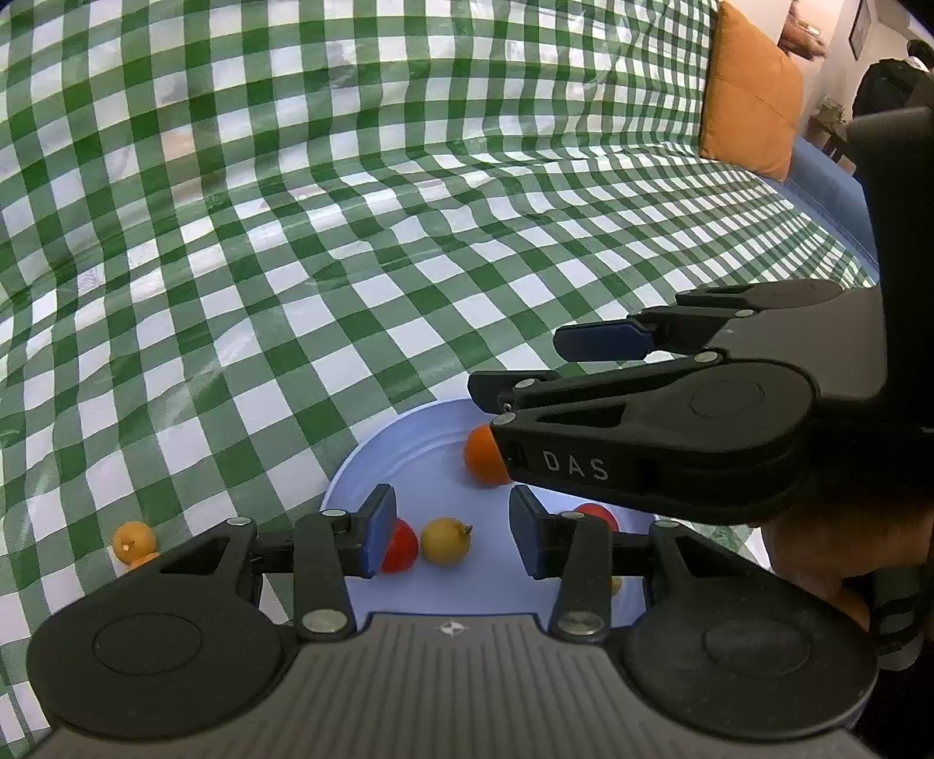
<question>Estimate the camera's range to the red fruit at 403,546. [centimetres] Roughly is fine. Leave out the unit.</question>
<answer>21</answer>
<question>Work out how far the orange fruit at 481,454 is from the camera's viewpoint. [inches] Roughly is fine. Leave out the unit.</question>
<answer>9</answer>
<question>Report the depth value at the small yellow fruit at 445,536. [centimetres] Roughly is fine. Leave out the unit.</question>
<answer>21</answer>
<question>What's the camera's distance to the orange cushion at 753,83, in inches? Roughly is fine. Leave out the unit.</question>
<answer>26</answer>
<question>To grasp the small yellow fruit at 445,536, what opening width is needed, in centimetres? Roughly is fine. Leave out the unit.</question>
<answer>3</answer>
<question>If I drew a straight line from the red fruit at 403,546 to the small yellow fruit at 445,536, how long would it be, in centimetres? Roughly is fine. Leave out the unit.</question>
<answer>2</answer>
